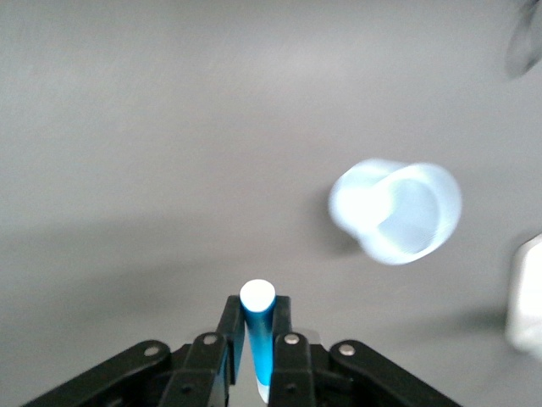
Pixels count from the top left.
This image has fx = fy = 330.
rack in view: NO
distance from camera to the point at [151, 385]: 10.6 centimeters
range to the cup seen at [395, 210]: 38.4 centimeters
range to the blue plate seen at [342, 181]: not found
